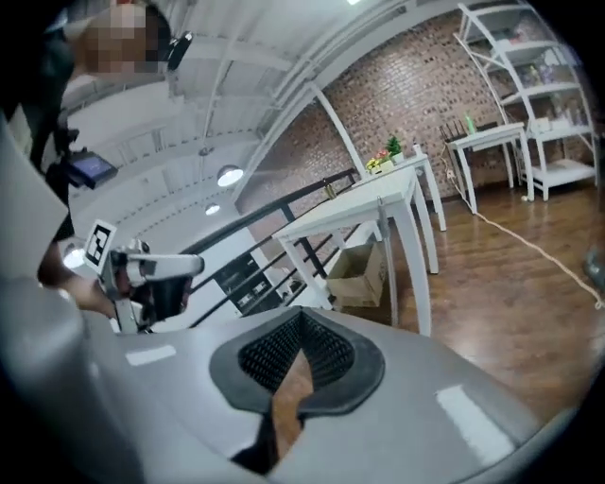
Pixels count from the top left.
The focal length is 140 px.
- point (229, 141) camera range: 2369 millimeters.
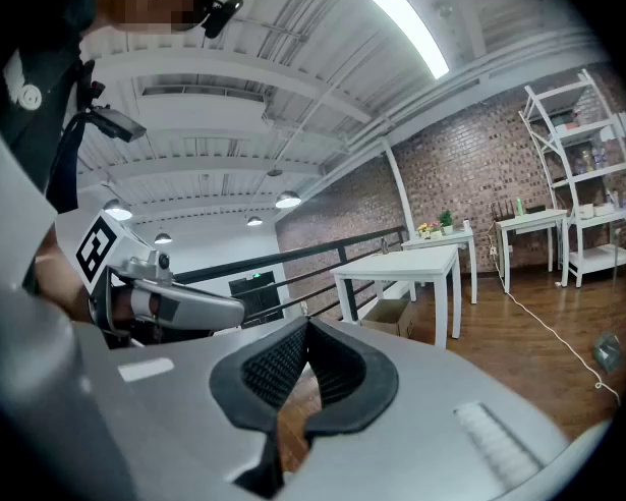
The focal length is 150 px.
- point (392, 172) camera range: 2244 millimeters.
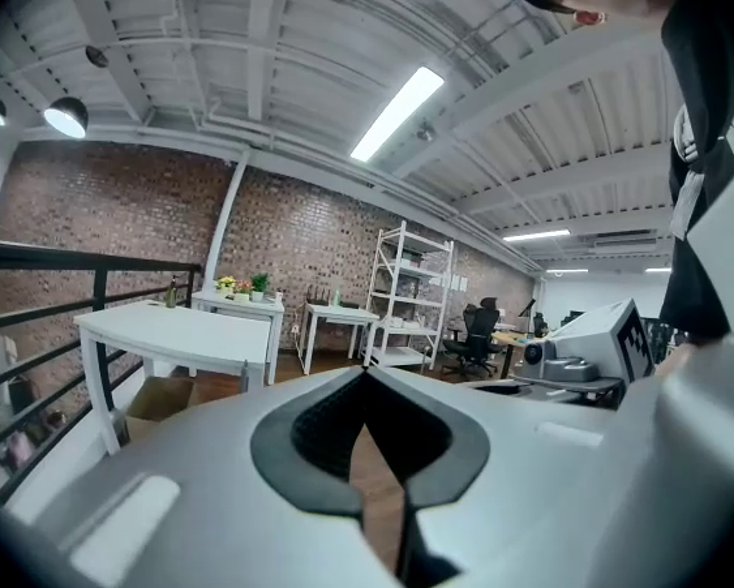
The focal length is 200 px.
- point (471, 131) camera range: 1320 millimeters.
